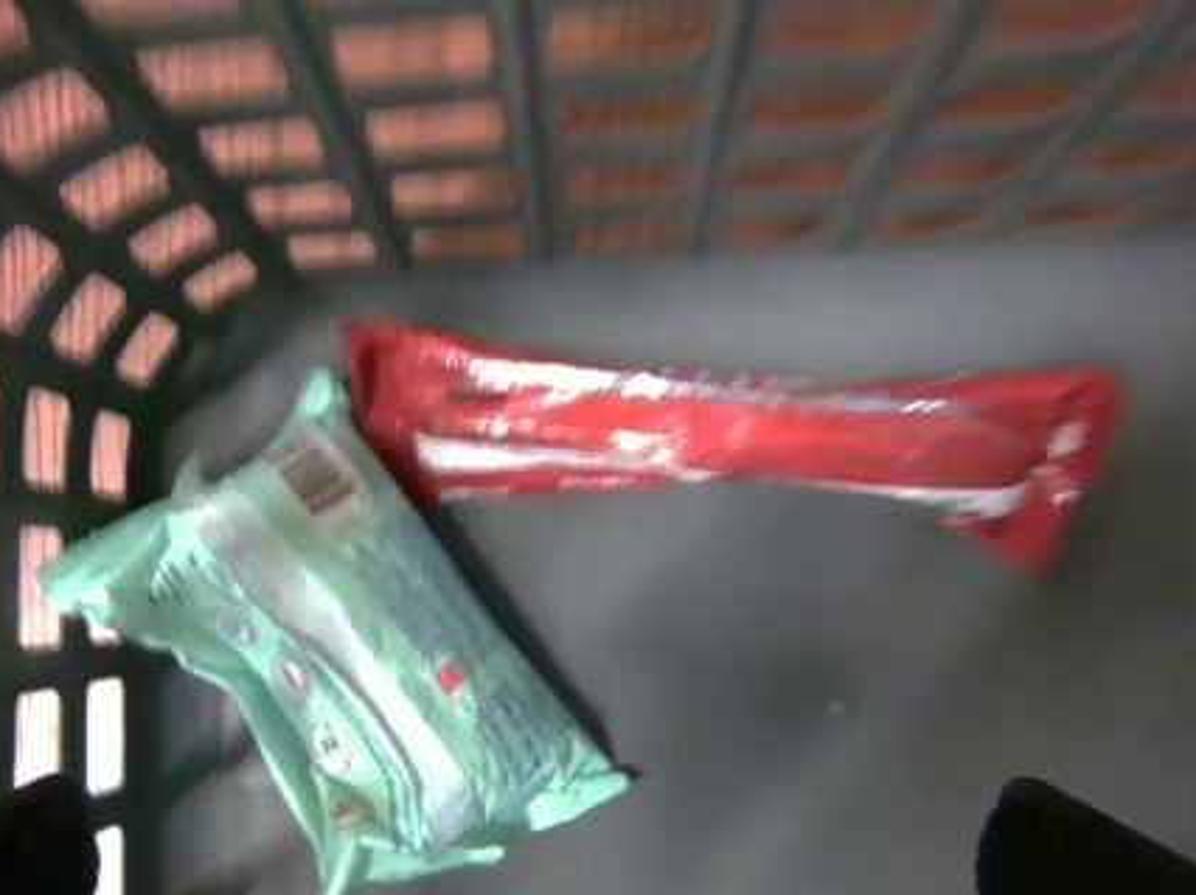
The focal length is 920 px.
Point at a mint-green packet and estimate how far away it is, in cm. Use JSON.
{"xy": [279, 576], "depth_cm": 20.2}
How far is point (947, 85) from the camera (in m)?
0.164
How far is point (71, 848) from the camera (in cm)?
9.1
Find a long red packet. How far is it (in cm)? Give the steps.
Position in the image: (489, 419)
Edge pixels: (359, 421), (1096, 470)
Size in pixels = sqrt((1096 - 359)^2 + (470 - 421)^2) = 739 px
Real size: about 18.7 cm
Distance from the camera = focal length * real size / size in pixels = 920 * 18.7 / 739 = 23.3 cm
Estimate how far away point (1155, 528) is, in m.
0.229
